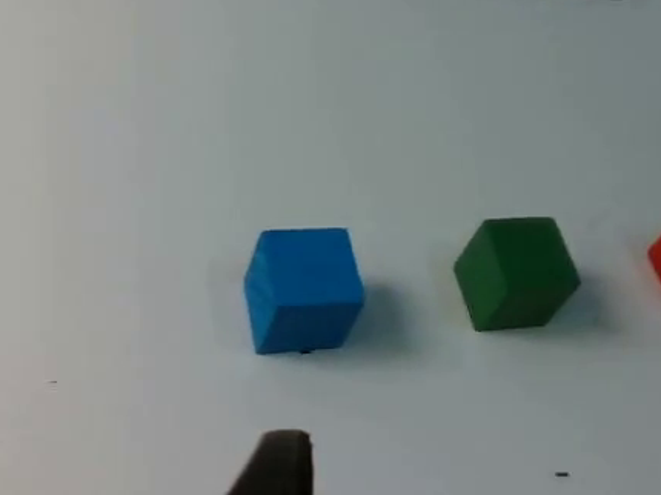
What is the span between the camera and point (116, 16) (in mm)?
651

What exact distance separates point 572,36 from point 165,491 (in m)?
0.512

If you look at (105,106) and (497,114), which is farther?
(497,114)

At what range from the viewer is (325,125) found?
638mm

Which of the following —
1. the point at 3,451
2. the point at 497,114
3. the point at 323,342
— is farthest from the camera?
the point at 497,114

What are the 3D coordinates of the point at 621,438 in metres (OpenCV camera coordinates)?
(0.169, 0.111, 0.547)

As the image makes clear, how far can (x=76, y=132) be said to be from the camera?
58.0 cm

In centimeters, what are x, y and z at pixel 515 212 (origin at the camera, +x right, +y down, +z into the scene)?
(12.6, -2.3, 63.5)

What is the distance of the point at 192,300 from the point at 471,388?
0.545 ft

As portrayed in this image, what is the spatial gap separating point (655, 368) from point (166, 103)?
0.352 meters

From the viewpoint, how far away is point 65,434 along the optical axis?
1.527 ft

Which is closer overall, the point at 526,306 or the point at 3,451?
the point at 3,451

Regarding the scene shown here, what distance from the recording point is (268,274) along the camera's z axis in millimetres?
490

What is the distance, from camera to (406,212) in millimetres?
609

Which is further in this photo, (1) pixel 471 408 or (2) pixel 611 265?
(2) pixel 611 265

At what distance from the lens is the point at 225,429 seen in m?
0.487

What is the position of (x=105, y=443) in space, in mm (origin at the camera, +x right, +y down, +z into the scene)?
(-110, 95, 468)

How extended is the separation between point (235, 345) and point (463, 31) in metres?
0.353

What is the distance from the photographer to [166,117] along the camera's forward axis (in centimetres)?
60.6

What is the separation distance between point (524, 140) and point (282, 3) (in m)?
0.208

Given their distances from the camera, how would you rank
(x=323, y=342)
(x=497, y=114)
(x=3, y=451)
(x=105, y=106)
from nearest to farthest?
(x=3, y=451), (x=323, y=342), (x=105, y=106), (x=497, y=114)

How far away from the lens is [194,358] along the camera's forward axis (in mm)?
507
